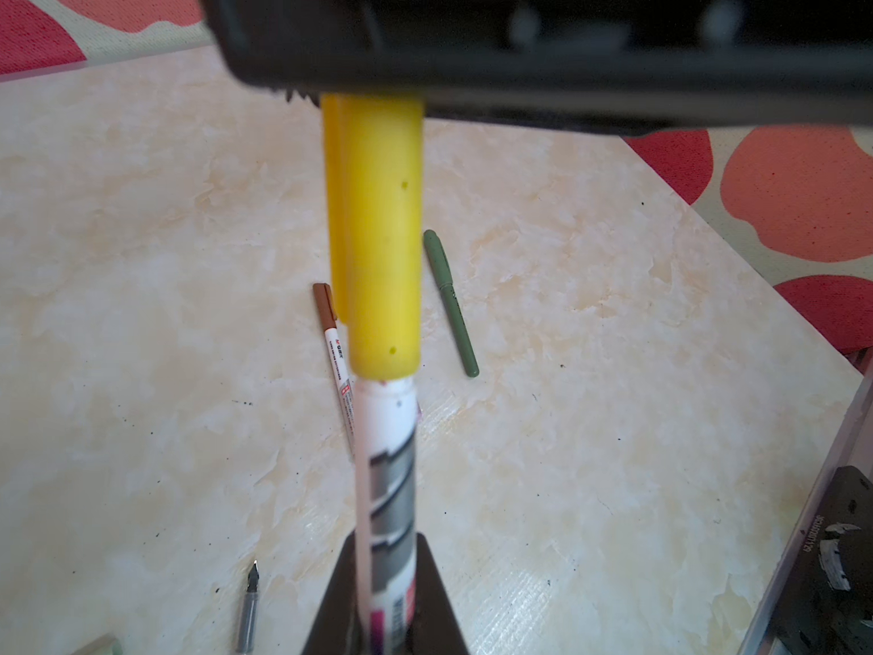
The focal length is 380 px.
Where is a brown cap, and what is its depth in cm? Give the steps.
Position in the image: (321, 289)
Edges: (320, 283), (329, 328)
Span in pixels = √((329 − 320)² + (328 − 283)²) = 46 px
Physical span ≈ 3.7 cm
Distance = focal length × physical span / span in pixels = 380 × 3.7 / 46 = 30.6 cm
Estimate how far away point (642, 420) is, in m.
0.349
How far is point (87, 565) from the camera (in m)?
0.220
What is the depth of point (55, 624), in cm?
20.7
